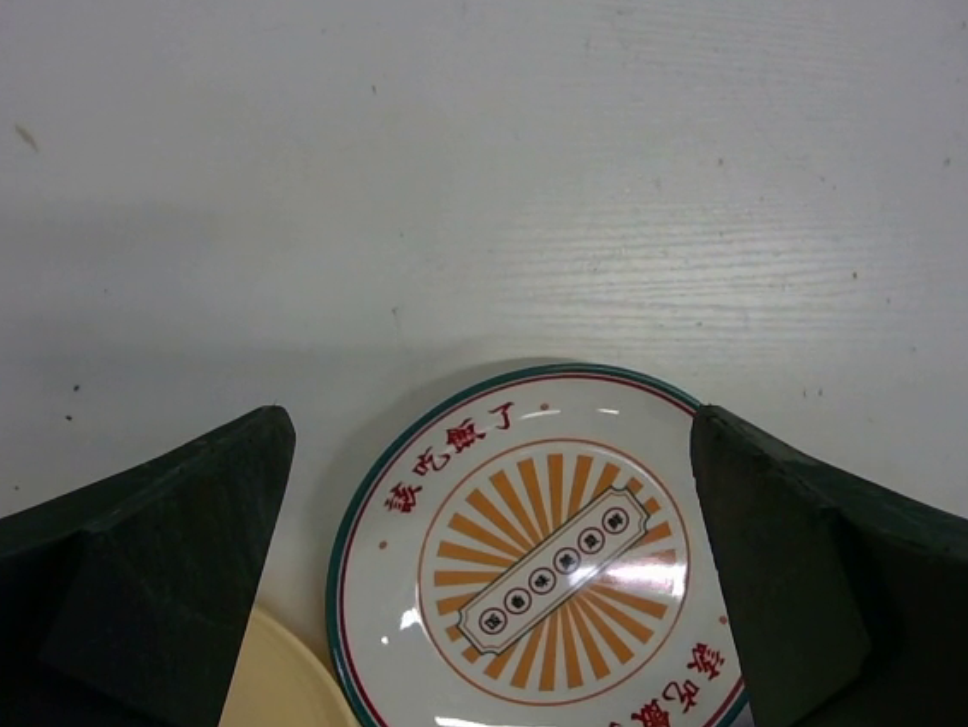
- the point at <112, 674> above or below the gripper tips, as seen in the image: below
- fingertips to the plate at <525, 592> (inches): 6.9
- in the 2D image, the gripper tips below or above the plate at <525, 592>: above
